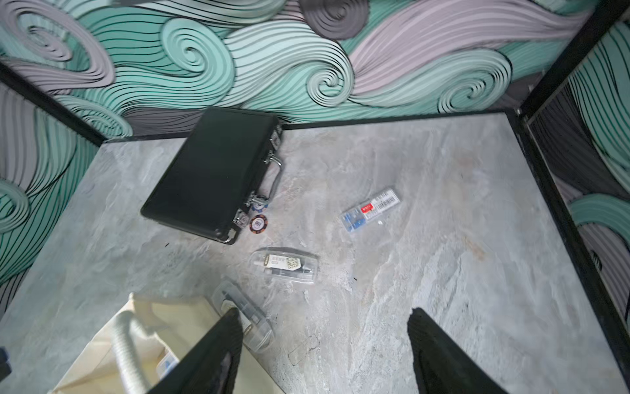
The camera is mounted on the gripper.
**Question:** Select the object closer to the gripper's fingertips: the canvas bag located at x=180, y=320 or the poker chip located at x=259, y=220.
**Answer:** the canvas bag

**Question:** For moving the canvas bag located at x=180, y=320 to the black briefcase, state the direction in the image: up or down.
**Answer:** up

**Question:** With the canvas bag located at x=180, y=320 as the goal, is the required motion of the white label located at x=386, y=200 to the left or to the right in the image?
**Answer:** left

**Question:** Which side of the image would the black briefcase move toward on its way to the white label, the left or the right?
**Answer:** right

